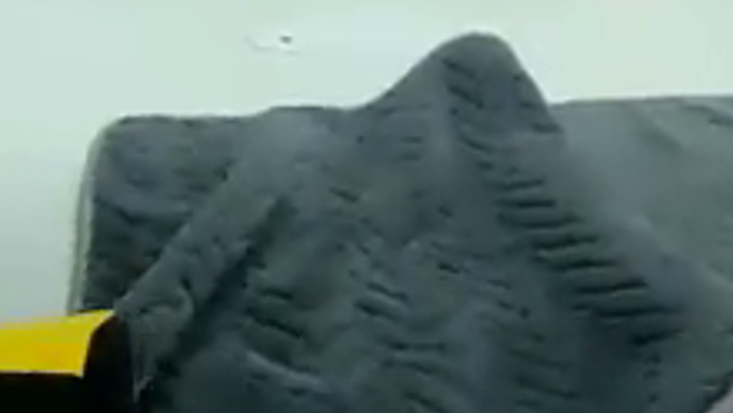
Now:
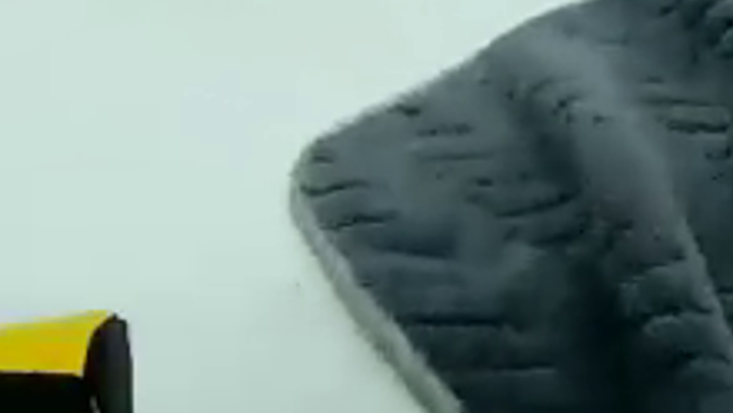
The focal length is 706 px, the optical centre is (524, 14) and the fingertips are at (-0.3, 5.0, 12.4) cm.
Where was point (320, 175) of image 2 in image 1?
[112, 139]
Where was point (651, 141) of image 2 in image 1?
[312, 199]
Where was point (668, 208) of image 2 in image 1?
[286, 240]
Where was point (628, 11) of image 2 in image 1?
[372, 123]
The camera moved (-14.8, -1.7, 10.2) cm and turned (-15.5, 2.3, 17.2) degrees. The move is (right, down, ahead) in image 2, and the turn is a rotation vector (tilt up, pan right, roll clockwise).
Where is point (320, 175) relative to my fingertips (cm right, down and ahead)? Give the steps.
Same point in image 1: (112, 139)
Lens distortion: too large to triangulate
Depth ≈ 23.8 cm
Right of the camera ≈ -7.2 cm
Down from the camera ≈ 5.7 cm
From the fingertips = (right, down, depth) - fingertips = (-7.2, 5.7, 23.8) - (-0.3, 5.0, 12.4) = (-6.9, 0.7, 11.4) cm
If I closed now, would that point be between the fingertips? no
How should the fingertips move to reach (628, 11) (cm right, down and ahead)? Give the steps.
Same point in image 1: (372, 123)
Lens distortion: small
Without the rotation = (372, 123) rotated by (15.5, -2.3, -17.2) degrees = (355, -22)
Shift in x = 355 - 628 = -273 px
Pixels from centre = 355 - 524 = -169 px
Depth = (focal length × move right - pixels from centre × move ahead) / shift = (706 × (-14.8) - (-169) × 10.2) / (-273) = (-10448.8 - (-1723.8)) / (-273) = -8725 / (-273) = 32.0 cm
Right of the camera = (x - centre x) × depth / focal length = (628 - 524) × 32.0 / 706 = 4.7 cm
Down from the camera = (y - centre y) × depth / focal length = (11 - 14) × 32.0 / 706 = -0.1 cm
From the fingertips = (right, down, depth) - fingertips = (4.7, -0.1, 32.0) - (-0.3, 5.0, 12.4) = (5.0, -5.1, 19.6) cm
If I closed now, would that point be between the fingertips? no
